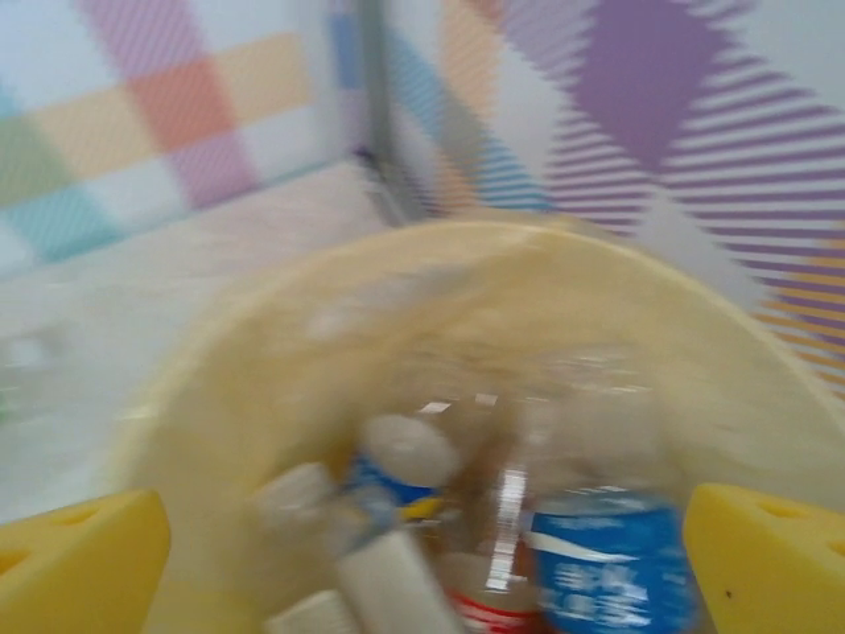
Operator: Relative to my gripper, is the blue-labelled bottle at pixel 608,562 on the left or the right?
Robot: Right
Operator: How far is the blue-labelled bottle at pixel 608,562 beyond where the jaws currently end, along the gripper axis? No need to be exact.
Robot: About 7 centimetres
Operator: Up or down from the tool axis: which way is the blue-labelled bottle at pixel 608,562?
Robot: Down
